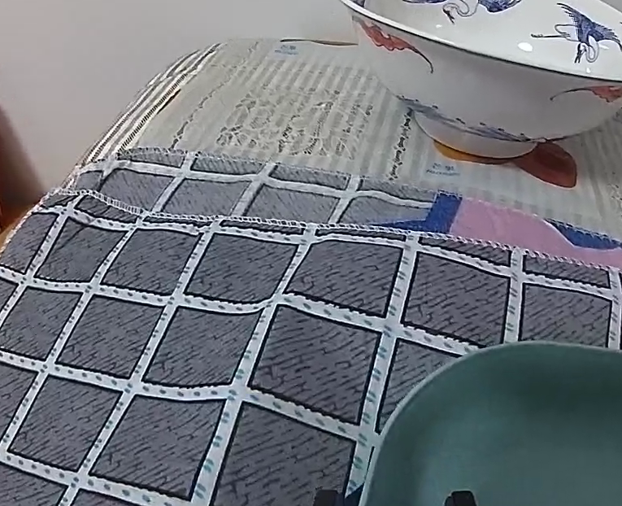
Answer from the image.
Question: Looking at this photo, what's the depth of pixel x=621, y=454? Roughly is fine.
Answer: Approx. 0.12 meters.

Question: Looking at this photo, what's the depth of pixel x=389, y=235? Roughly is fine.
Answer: Approx. 0.20 meters.

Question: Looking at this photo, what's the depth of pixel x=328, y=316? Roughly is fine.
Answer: Approx. 0.17 meters.

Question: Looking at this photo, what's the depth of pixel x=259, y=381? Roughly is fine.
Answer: Approx. 0.15 meters.

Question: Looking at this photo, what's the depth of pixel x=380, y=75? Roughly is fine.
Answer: Approx. 0.24 meters.

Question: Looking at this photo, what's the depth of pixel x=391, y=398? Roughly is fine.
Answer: Approx. 0.15 meters.

